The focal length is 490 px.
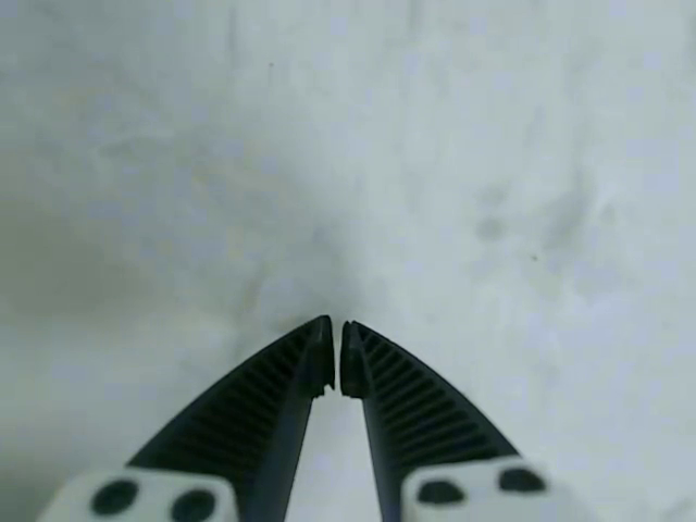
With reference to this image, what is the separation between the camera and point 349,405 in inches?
5.23

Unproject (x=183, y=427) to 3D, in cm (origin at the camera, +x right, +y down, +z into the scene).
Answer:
(-3.2, 3.0, 8.9)

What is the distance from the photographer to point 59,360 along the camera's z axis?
126 mm

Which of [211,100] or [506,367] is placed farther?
[506,367]

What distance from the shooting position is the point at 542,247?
0.119m

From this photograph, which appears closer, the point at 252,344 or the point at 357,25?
the point at 357,25

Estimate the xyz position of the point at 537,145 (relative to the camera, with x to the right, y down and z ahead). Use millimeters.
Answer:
(40, -26, 111)

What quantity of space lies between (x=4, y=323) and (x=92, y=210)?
0.039 m

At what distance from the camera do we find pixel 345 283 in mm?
121

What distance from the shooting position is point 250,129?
0.109 meters

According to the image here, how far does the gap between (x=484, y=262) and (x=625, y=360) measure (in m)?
0.048

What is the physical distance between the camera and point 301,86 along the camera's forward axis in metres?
0.106

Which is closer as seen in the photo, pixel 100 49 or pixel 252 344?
pixel 100 49

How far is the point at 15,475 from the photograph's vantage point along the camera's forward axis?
13.8 cm

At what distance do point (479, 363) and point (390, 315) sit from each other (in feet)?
0.089

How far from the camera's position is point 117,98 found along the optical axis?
0.107 meters

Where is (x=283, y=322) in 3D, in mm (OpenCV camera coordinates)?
(-19, 15, 124)

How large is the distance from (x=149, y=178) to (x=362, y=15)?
0.059 meters

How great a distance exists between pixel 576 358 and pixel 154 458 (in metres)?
0.103

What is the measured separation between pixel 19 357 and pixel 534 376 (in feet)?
0.439

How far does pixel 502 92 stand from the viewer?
108 mm
